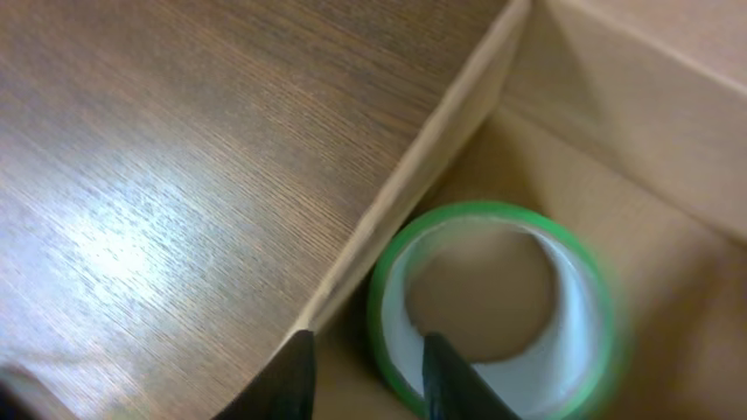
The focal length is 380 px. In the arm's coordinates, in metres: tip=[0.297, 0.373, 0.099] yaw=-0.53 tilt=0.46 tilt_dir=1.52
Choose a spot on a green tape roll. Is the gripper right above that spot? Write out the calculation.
Green tape roll: at (553, 383)
Spot straight below the gripper: (416, 271)
Gap right in the picture ≈ 0.057 m
Gap up in the picture ≈ -0.032 m
Picture right, in the arm's axes = (cos(yaw), sin(yaw)) = (cos(-0.53), sin(-0.53)) = (0.863, -0.506)
Picture up, in the arm's axes = (-sin(yaw), cos(yaw)) = (0.506, 0.863)
Move = gap right × picture right + gap up × picture up = 0.057 × (0.863, -0.506) + (-0.032) × (0.506, 0.863) = (0.033, -0.056) m
New position = tip + move = (0.297, 0.373) + (0.033, -0.056) = (0.330, 0.317) m
Distance to move = √(0.033² + (-0.056)²) = 0.065 m
Lined up (within 0.02 m)? 0.065 ≥ 0.02, so no
